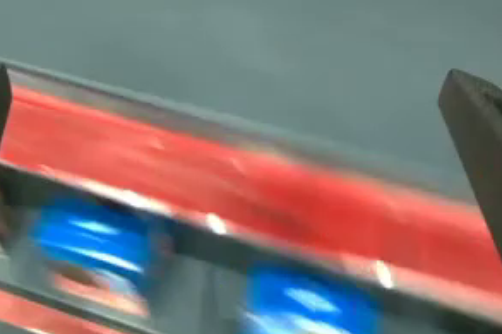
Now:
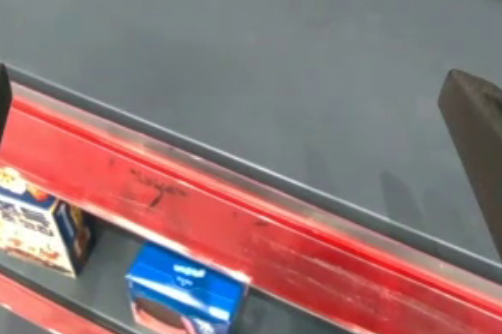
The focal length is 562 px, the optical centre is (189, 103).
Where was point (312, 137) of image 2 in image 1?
[141, 47]
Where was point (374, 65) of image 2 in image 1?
out of view
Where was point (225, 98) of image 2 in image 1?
[67, 24]
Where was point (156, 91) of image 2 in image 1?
[6, 25]
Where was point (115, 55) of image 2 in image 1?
out of view
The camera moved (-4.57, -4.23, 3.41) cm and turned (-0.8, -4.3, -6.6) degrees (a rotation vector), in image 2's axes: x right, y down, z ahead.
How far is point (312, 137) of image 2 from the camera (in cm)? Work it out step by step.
In image 1: (141, 47)
Lens distortion: small
With the camera's turn undone = (141, 47) rotated by (0.8, 4.3, 6.6) degrees = (190, 37)
Disparity in x = 190 − 312 = -122 px
Pixels from centre = 190 − 189 = 1 px
Depth = (focal length × move right − pixels from centre × move ahead) ÷ disparity = (562 × (-4.57) − 1 × 3.41) ÷ (-122) = (-2568.34 − 3.41) ÷ (-122) = -2571.75 ÷ (-122) = 21.1 cm
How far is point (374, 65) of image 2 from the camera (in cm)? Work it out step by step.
In image 1: out of view, so can't triangulate
Depth by eye ≈ 22.9 cm
